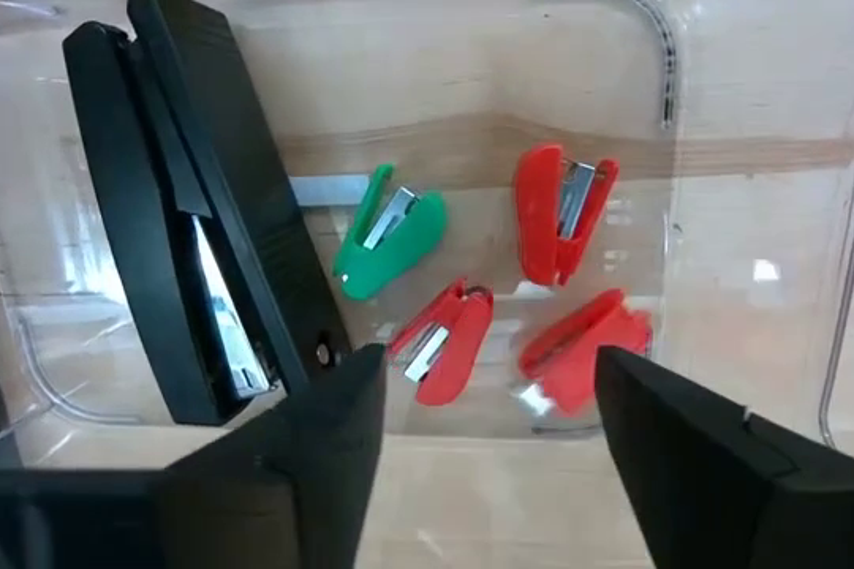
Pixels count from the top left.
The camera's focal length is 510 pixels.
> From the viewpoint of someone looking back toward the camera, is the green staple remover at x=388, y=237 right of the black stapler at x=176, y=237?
No.
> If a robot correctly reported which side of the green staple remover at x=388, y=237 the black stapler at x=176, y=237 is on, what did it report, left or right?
Left.
